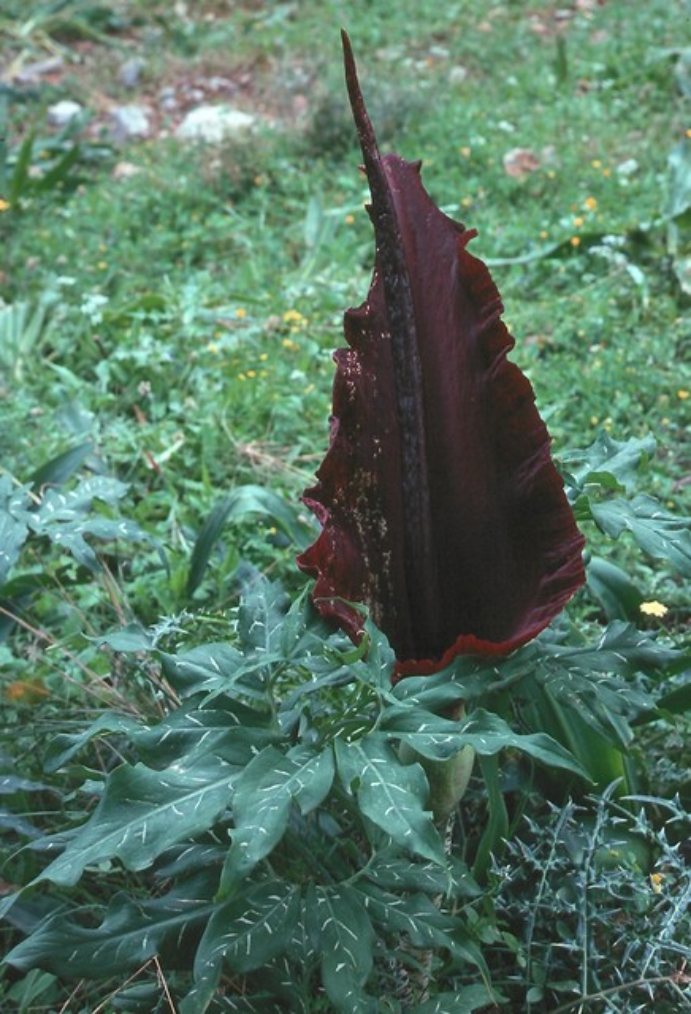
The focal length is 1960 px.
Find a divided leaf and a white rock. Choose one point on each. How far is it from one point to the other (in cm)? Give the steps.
Divided leaf: at (146, 815), depth: about 117.7 cm
White rock: at (213, 124), depth: about 330.3 cm
Offset across the image: about 83.6 cm
Depth offset = 330.3 - 117.7 = 212.6 cm
Total distance = sqrt(offset across the image^2 + depth offset^2) = sqrt(83.6^2 + 212.6^2) = 228.4 cm
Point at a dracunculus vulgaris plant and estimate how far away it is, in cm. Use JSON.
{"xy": [438, 452], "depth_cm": 127.5}
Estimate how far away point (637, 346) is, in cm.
226.9
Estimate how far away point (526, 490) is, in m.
1.27
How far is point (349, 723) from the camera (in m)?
1.22
